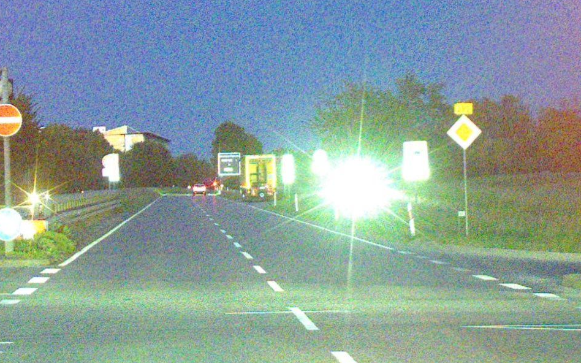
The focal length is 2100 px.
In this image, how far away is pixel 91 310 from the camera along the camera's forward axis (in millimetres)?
25116

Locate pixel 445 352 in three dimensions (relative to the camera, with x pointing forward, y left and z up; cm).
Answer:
(1895, -139, -153)

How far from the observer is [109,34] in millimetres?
39145

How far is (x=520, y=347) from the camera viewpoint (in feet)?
64.1

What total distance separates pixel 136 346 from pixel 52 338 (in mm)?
1196

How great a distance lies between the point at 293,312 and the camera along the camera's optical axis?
977 inches

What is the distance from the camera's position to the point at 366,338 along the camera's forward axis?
20317 mm

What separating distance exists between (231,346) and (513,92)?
3127cm

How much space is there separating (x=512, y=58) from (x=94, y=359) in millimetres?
33075

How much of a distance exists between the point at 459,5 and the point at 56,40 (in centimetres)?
1375

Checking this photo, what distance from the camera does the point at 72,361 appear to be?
17.9 metres

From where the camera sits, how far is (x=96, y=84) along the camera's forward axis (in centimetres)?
3906

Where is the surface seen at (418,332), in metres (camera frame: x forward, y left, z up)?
(21.32, -1.29, -1.51)

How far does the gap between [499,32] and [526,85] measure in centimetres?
140

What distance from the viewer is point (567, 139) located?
4989 centimetres

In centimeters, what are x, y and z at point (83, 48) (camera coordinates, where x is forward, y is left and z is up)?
(3898, 384, 247)

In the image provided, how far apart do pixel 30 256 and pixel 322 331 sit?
17053mm

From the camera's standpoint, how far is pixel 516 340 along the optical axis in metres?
20.4
